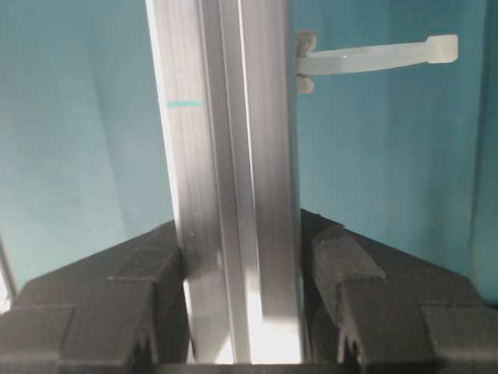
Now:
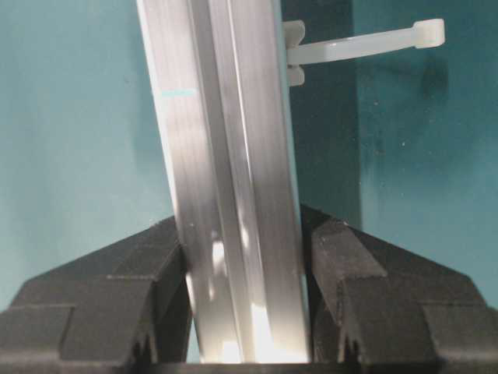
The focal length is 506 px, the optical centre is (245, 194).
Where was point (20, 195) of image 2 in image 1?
hidden
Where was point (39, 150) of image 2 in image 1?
hidden
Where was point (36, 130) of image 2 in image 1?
hidden
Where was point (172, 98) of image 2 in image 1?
moved
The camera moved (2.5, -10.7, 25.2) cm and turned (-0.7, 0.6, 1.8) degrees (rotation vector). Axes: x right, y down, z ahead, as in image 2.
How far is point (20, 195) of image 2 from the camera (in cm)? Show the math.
Match in image 1: hidden, so can't triangulate
Depth by eye ~ 19.9 cm
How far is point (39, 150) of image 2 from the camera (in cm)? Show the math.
Match in image 1: hidden, so can't triangulate
Depth by eye ~ 19.1 cm
